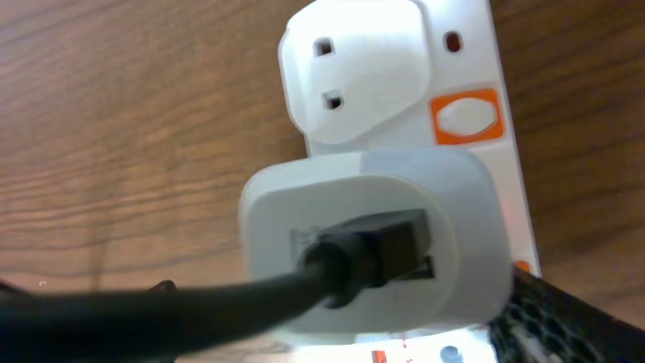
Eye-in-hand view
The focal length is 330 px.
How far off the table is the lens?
The camera is at 0.136 m.
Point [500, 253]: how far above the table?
Its height is 0.056 m.
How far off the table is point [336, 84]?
Its height is 0.029 m.
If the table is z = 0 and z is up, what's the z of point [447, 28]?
It's 0.026 m up.
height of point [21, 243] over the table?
Its height is 0.000 m.
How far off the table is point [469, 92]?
Its height is 0.025 m.
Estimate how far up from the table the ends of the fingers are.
I'd estimate 0.047 m.
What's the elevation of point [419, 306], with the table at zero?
Its height is 0.059 m.
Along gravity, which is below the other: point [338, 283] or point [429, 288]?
Point [429, 288] is lower.
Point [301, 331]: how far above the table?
Its height is 0.059 m.
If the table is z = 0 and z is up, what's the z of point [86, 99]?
Its height is 0.000 m.
